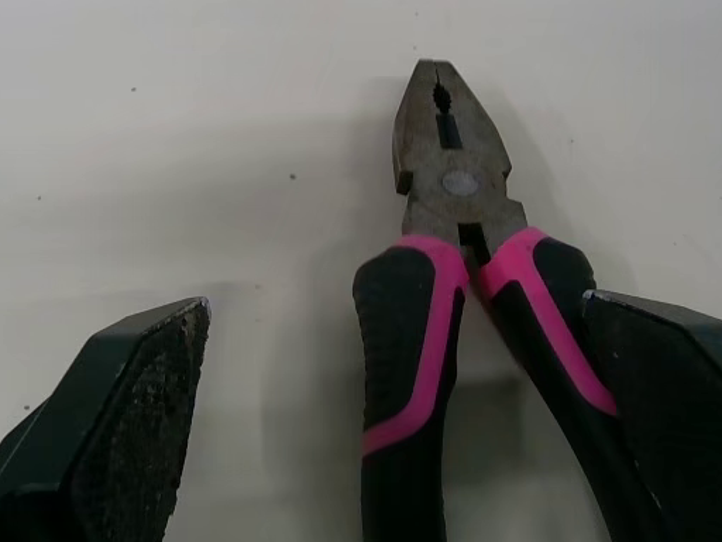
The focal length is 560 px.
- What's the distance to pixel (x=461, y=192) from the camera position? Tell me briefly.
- The estimated depth of pixel (x=461, y=192) from the camera is 12.2 cm.
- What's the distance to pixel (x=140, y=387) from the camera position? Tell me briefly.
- The estimated depth of pixel (x=140, y=387) from the camera is 7.1 cm.
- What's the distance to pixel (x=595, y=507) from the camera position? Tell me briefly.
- The estimated depth of pixel (x=595, y=507) from the camera is 10.4 cm.
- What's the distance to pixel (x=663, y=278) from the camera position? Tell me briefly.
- The estimated depth of pixel (x=663, y=278) from the camera is 12.4 cm.
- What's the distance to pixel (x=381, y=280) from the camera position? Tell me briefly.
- The estimated depth of pixel (x=381, y=280) from the camera is 10.4 cm.
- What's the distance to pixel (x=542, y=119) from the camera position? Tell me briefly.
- The estimated depth of pixel (x=542, y=119) from the camera is 15.2 cm.
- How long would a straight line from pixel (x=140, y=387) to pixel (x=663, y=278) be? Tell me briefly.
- As the crow flies, pixel (x=140, y=387) to pixel (x=663, y=278) is 11.0 cm.
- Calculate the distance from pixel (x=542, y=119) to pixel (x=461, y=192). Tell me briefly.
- From pixel (x=542, y=119) to pixel (x=461, y=192) it is 4.7 cm.
